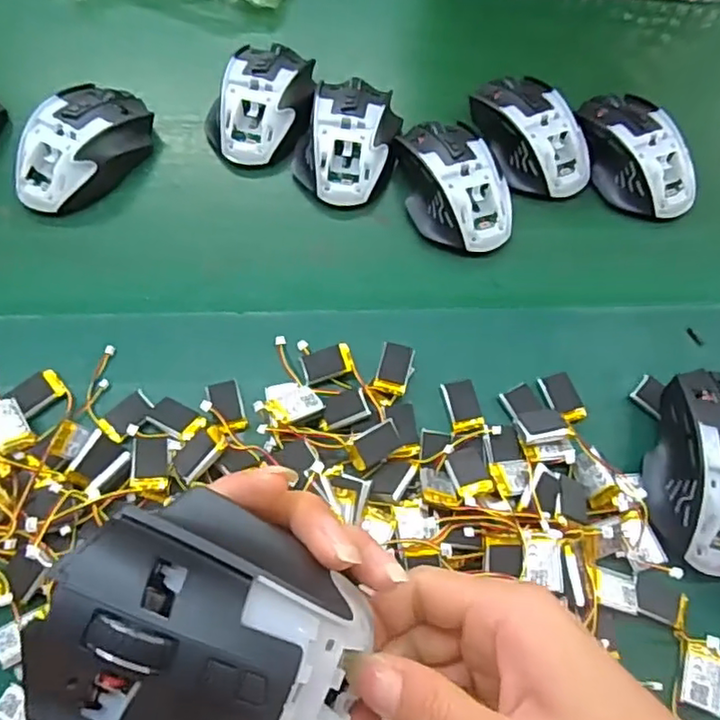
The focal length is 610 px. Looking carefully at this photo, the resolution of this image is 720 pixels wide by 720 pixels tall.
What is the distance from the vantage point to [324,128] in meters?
0.451

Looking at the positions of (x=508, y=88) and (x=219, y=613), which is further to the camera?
(x=508, y=88)

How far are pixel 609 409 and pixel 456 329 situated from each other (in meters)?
0.111

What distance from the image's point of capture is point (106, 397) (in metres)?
0.382

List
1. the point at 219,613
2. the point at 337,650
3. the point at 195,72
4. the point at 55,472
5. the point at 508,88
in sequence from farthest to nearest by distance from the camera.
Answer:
the point at 195,72
the point at 508,88
the point at 55,472
the point at 337,650
the point at 219,613

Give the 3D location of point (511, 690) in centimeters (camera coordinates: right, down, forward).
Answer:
(4.8, 10.5, 19.4)

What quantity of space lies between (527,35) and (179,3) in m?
0.325

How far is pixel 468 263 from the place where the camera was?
0.446m

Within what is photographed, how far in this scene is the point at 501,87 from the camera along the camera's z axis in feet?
1.616

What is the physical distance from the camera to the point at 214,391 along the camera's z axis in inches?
14.91

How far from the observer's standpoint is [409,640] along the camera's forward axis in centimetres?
23.1

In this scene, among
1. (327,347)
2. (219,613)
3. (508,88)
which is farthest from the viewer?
(508,88)

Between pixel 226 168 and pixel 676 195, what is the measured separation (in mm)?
345

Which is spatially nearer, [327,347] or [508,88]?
[327,347]

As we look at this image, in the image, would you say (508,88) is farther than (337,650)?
Yes

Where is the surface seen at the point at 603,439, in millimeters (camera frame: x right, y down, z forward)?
(152, 50, 381)

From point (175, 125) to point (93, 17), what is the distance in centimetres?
16.4

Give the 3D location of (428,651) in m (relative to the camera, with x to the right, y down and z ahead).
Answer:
(0.026, 0.109, 0.229)

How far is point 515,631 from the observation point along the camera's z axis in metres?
0.197

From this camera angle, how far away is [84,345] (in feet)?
1.299

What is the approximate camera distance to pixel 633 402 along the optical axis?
0.395 meters

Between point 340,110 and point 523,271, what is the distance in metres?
0.180

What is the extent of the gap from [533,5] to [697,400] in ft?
1.350
